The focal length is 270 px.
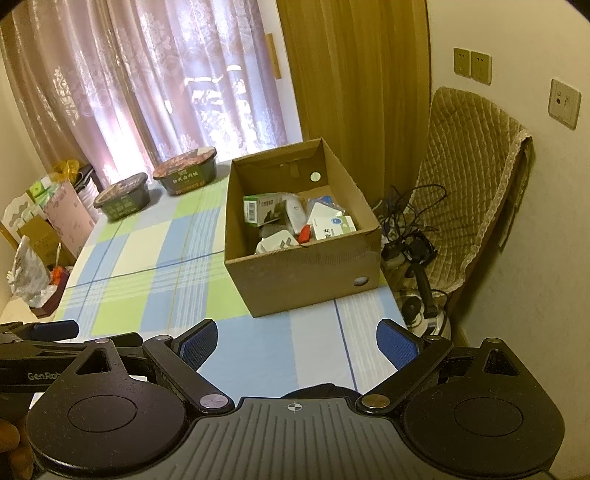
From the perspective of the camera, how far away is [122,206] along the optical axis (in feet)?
2.457

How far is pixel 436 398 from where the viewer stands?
0.178ft

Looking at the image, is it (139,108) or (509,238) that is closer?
(509,238)

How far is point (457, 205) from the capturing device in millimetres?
743

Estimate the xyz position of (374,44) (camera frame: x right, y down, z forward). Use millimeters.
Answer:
(258, -667, 667)

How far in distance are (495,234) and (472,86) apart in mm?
443

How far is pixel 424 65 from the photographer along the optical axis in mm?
719

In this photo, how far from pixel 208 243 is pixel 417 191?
2.556 ft

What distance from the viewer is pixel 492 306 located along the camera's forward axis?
0.759 meters

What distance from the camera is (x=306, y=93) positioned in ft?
2.537

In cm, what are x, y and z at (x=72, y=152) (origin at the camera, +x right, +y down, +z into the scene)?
(-156.6, -73.6, 142.2)

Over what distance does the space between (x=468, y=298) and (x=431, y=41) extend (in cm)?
94.7

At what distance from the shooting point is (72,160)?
1355mm

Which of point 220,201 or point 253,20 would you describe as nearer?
point 220,201

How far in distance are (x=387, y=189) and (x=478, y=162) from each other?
0.496m

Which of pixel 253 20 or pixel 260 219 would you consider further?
pixel 253 20

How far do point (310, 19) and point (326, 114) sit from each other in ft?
1.090

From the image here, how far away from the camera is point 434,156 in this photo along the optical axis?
0.813 m

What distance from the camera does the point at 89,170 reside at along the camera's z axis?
4.738 feet

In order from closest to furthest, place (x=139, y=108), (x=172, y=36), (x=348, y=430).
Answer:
(x=348, y=430) → (x=172, y=36) → (x=139, y=108)

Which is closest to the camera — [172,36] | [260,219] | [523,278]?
[260,219]

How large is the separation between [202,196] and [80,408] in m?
0.774

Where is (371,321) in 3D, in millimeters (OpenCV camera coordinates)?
(115, 95, 390)
